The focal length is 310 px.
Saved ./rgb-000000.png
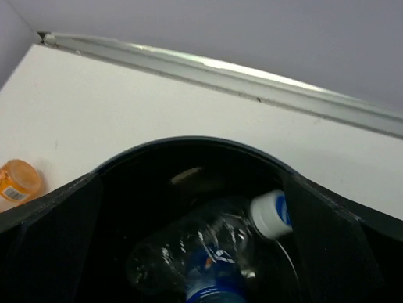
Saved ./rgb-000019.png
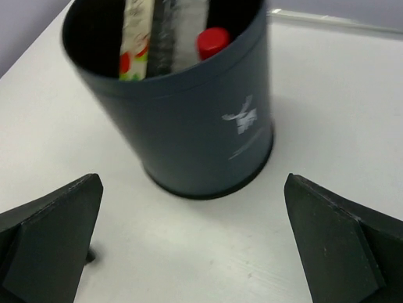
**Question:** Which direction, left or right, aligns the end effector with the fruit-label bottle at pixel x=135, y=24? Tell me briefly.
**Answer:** Hmm, left.

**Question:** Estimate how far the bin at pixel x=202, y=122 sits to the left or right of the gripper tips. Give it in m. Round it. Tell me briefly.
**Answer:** Probably 0.01 m right.

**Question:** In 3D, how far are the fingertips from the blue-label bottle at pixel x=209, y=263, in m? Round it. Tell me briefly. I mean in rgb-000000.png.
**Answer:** About 0.17 m straight-line.

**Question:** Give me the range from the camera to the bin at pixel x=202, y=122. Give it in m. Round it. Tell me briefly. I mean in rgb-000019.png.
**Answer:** Around 0.30 m.

